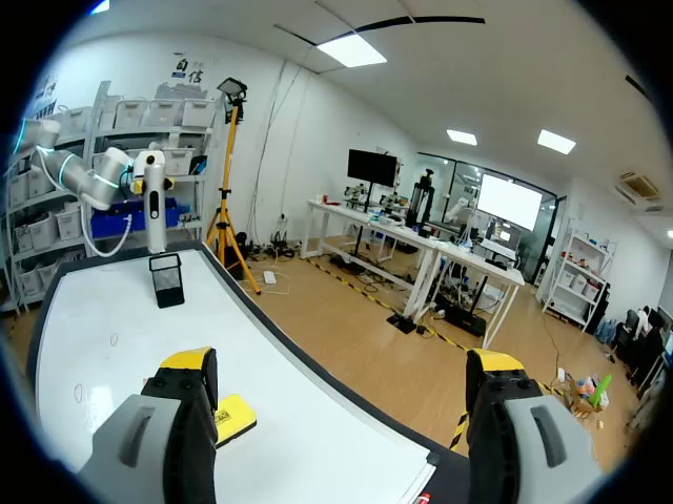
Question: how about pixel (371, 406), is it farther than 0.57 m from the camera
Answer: no

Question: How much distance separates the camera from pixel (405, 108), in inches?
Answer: 129.5 in

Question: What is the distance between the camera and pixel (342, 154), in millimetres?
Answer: 3411 mm

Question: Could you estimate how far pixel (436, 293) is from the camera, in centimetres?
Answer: 232.2 cm

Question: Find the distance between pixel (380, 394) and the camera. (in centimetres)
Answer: 112.5 cm

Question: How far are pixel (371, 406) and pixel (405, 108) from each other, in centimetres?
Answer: 435.7 cm

